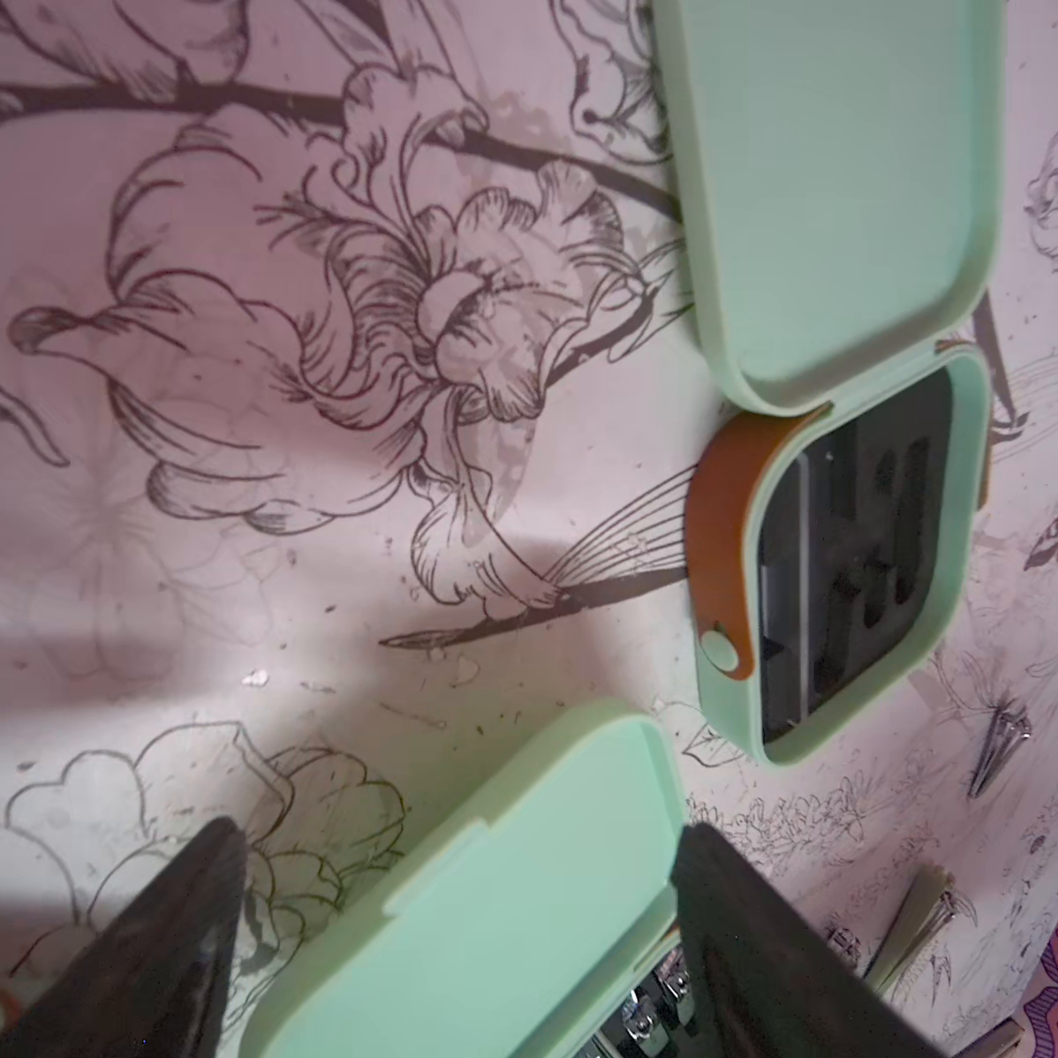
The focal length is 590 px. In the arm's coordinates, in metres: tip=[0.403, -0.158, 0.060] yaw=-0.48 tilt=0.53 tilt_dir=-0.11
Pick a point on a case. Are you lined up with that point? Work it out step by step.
Case: at (832, 104)
Where the gripper would land: (372, 715)
Offset right in the picture ≈ 0.111 m
Offset up in the picture ≈ 0.122 m
Picture right, in the arm's axes = (cos(yaw), sin(yaw)) = (cos(-0.48), sin(-0.48)) = (0.887, -0.462)
Picture up, in the arm's axes = (-sin(yaw), cos(yaw)) = (0.462, 0.887)
Move = offset right · picture right + offset up · picture up = 0.111 · (0.887, -0.462) + 0.122 · (0.462, 0.887) = (0.155, 0.057) m
New position = tip + move = (0.403, -0.158) + (0.155, 0.057) = (0.558, -0.101) m
Length of the move = √(0.155² + 0.057²) = 0.165 m
Lined up (within 0.02 m)? 0.165 ≥ 0.02, so no
